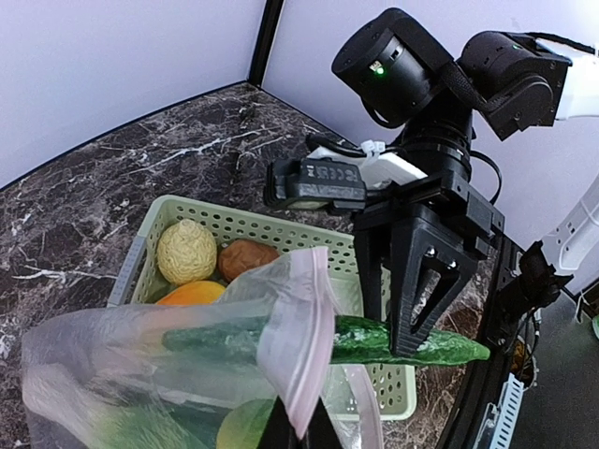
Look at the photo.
Prompt: camera to point (39, 113) distance pls
Response: Somewhere near 38.3 centimetres.

Prompt: Depth order question: does point (415, 279) come after point (431, 31) going away from the camera? Return a boolean.
Response: false

Prompt: Is point (59, 359) or point (24, 221) the nearer one?
Response: Point (59, 359) is closer.

